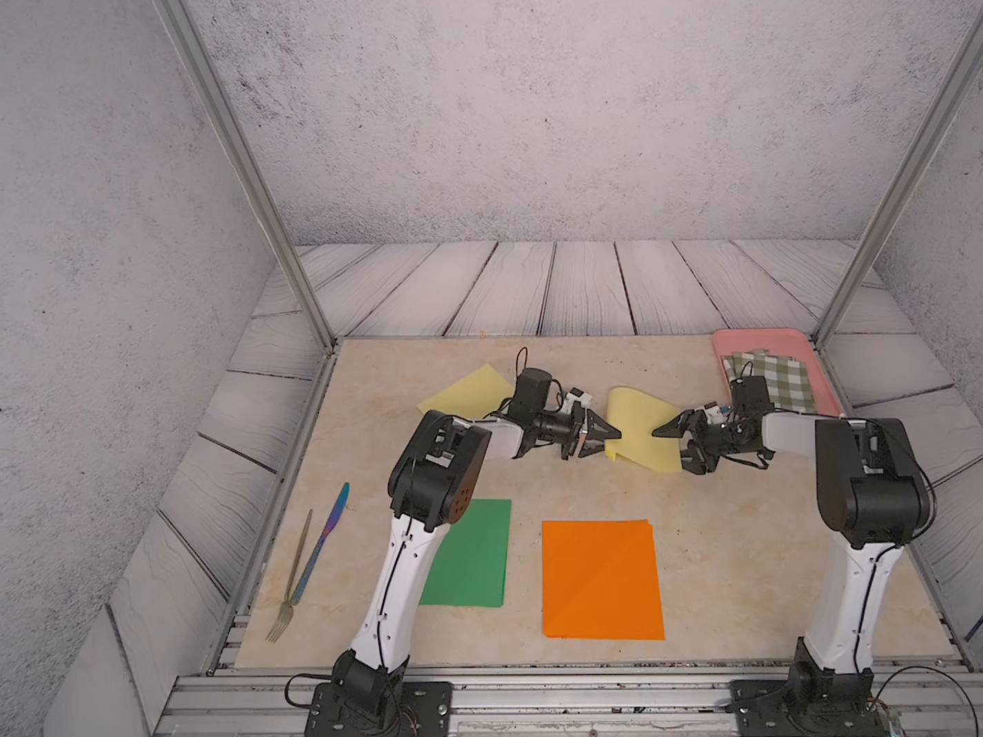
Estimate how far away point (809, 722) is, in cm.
69.2
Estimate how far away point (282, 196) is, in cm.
99.8
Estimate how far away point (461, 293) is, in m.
1.18
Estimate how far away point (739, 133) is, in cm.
91.6
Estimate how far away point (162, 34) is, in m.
0.76
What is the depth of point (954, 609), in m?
0.88
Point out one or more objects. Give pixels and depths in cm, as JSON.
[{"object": "aluminium front rail", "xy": [510, 718], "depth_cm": 74.1}, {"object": "iridescent blue knife", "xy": [336, 514], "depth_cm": 94.9}]
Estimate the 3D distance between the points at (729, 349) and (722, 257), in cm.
21.6
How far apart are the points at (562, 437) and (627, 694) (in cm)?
41.0
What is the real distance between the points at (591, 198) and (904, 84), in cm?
53.9
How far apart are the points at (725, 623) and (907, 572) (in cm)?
33.4
